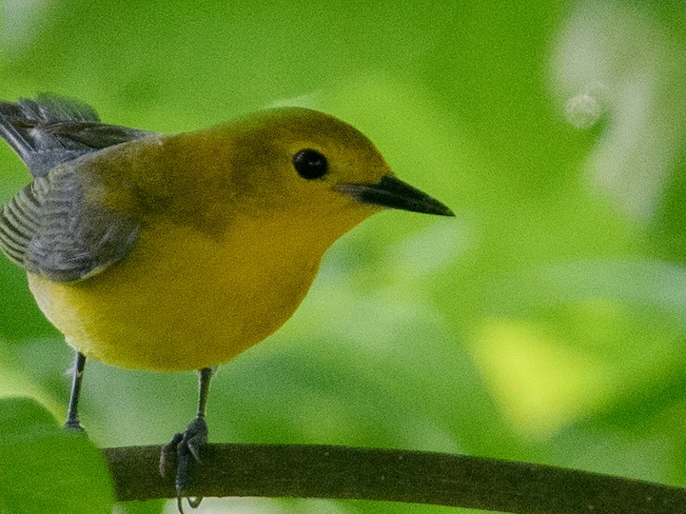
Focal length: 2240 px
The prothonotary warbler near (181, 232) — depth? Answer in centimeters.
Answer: The camera is 43.0cm from the prothonotary warbler near (181, 232).
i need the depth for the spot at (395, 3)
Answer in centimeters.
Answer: Looks like 37.2cm.
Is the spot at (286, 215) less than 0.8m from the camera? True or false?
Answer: True.
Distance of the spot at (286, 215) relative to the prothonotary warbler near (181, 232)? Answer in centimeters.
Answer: I get 2.1cm.
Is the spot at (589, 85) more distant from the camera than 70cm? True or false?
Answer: False.
